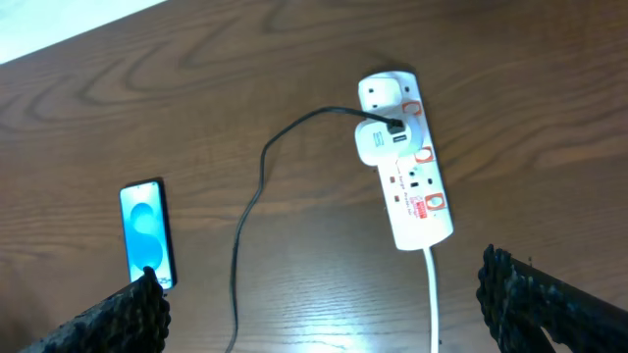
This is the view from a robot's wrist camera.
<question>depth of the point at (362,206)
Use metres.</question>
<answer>Depth: 0.398 m.</answer>
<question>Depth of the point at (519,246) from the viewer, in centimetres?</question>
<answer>Its depth is about 35.3 cm.</answer>
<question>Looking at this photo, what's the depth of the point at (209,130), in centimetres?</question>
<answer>Somewhere near 45.7 cm.</answer>
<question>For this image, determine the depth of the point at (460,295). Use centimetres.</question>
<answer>Estimated at 36.5 cm.</answer>
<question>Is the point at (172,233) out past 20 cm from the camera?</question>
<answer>Yes</answer>
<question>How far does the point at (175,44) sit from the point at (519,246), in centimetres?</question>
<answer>I'd say 53.3 cm.</answer>
